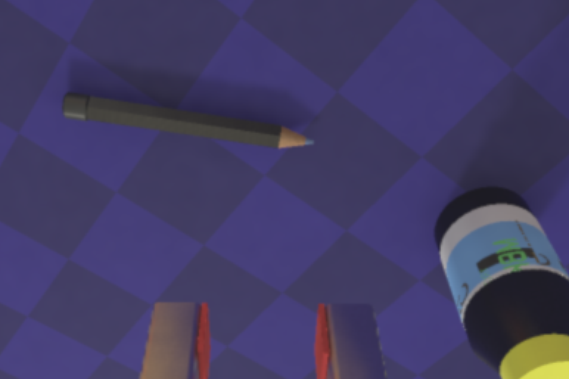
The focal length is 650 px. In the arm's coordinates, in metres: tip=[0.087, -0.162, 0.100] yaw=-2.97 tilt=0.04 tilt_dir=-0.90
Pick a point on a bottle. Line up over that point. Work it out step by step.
Bottle: at (518, 303)
Where the gripper would land: (267, 113)
Offset right in the image: about 0.092 m
Offset up in the image: about -0.037 m
Image right, in the arm's axes = (cos(yaw), sin(yaw)) = (cos(-2.97), sin(-2.97)) = (-0.985, -0.171)
Image up, in the arm's axes = (-sin(yaw), cos(yaw)) = (0.171, -0.985)
Move = offset right * image right + offset up * image up = 0.092 * (-0.985, -0.171) + (-0.037) * (0.171, -0.985) = (-0.097, 0.021) m
New position = tip + move = (0.087, -0.162) + (-0.097, 0.021) = (-0.010, -0.141) m
Length of the move = sqrt((-0.097)^2 + 0.021^2) = 0.099 m
Already lined up (within 0.02 m)? 0.099 >= 0.02, so no
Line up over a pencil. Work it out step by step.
Pencil: at (179, 121)
Where the gripper would land: (267, 113)
Offset right in the image: about -0.036 m
Offset up in the image: about 0.000 m
Image right, in the arm's axes = (cos(yaw), sin(yaw)) = (cos(-2.97), sin(-2.97)) = (-0.985, -0.171)
Image up, in the arm's axes = (-sin(yaw), cos(yaw)) = (0.171, -0.985)
Move = offset right * image right + offset up * image up = -0.036 * (-0.985, -0.171) + 0.000 * (0.171, -0.985) = (0.035, 0.006) m
New position = tip + move = (0.087, -0.162) + (0.035, 0.006) = (0.122, -0.156) m
Length of the move = sqrt(0.035^2 + 0.006^2) = 0.036 m
Already lined up (within 0.02 m)? 0.036 >= 0.02, so no
